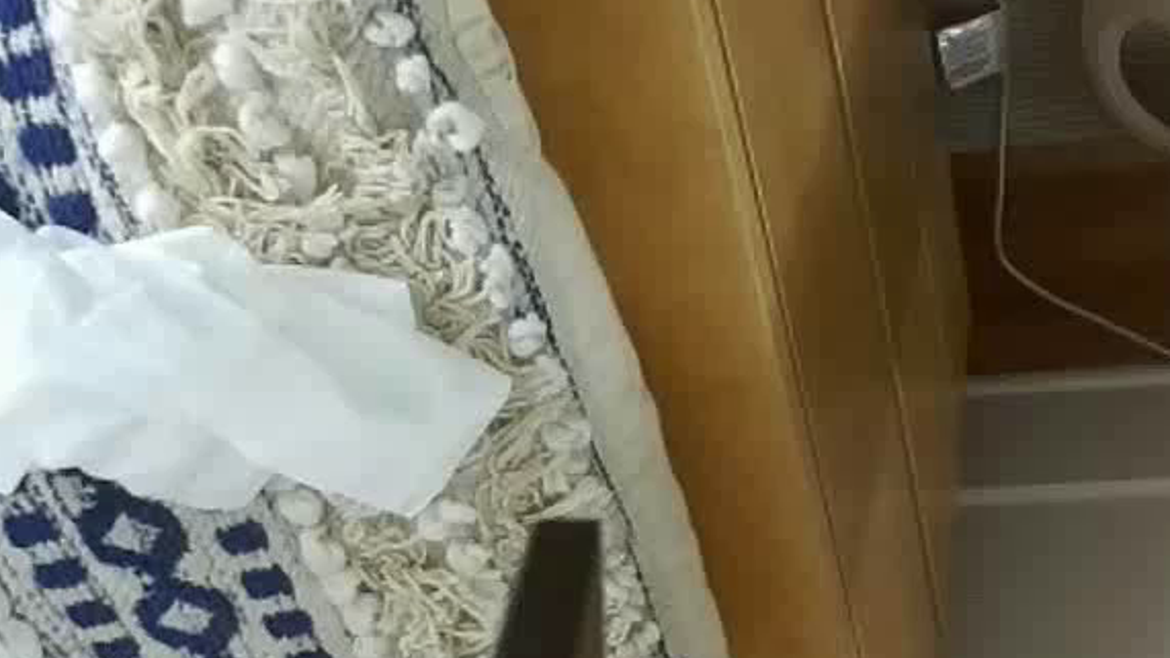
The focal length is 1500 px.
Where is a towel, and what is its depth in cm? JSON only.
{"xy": [162, 369], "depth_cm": 43.4}
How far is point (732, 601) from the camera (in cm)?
66.9
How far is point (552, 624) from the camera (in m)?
0.132
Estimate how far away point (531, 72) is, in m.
0.547
